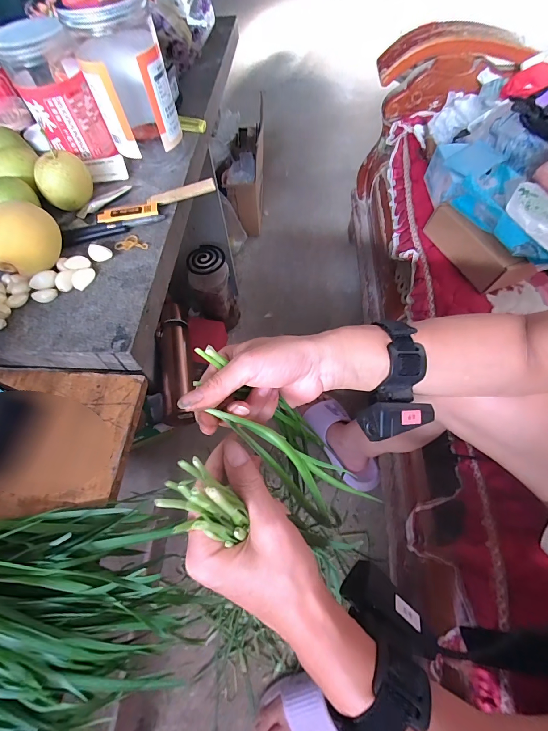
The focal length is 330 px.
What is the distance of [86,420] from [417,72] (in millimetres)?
1066

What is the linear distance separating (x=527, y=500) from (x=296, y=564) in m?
0.429

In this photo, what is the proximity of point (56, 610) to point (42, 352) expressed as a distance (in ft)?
0.748

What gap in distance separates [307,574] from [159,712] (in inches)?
27.57

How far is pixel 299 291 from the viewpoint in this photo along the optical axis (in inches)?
43.02

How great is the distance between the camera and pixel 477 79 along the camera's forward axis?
0.804 metres

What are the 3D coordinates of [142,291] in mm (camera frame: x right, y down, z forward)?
(-147, -82, 358)

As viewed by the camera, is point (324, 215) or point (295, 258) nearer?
point (295, 258)

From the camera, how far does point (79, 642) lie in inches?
9.15

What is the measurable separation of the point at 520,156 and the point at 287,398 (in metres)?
0.727

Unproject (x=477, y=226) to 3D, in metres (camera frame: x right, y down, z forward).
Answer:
(0.362, -0.251, 0.598)

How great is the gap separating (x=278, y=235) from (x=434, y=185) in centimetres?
58.6

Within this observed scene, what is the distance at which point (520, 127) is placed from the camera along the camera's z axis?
0.632 m

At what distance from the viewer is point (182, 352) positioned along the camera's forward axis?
2.699 feet

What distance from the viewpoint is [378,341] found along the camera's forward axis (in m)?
0.297

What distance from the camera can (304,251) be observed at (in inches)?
46.45

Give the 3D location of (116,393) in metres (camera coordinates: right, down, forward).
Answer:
(-0.161, 0.028, 0.331)

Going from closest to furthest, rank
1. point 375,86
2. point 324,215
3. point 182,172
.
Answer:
point 182,172
point 324,215
point 375,86

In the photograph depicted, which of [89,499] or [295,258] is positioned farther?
[295,258]

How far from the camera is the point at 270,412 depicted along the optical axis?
0.947 ft

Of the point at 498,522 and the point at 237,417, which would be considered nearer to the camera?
the point at 237,417

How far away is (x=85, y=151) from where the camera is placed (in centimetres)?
43.1

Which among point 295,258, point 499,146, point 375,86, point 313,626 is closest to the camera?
point 313,626
